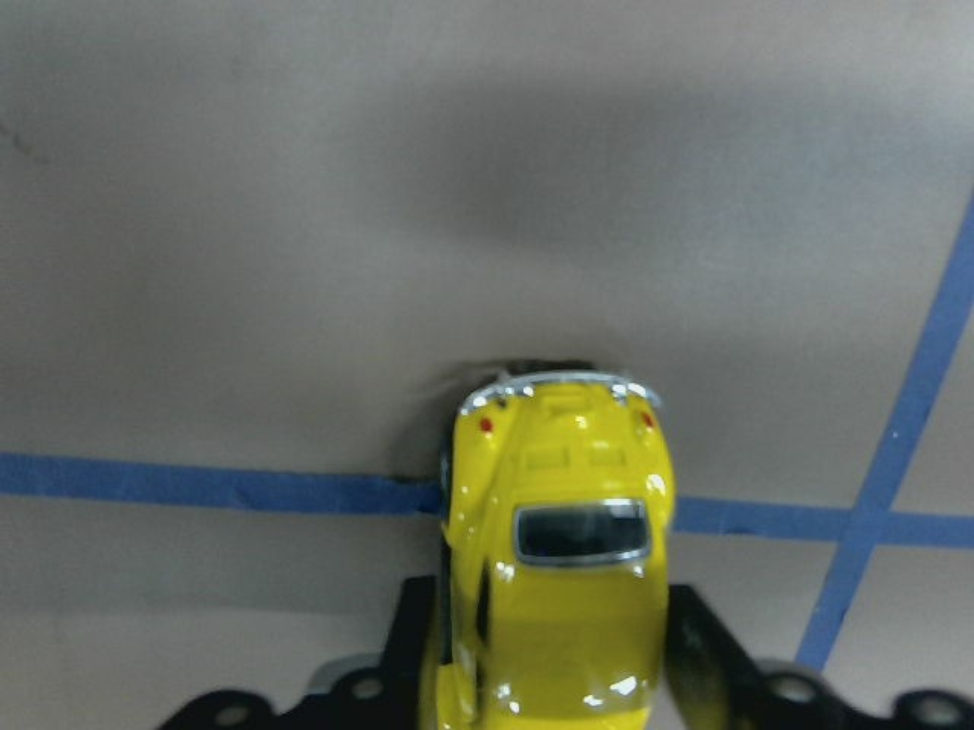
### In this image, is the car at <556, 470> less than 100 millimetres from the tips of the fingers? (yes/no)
yes

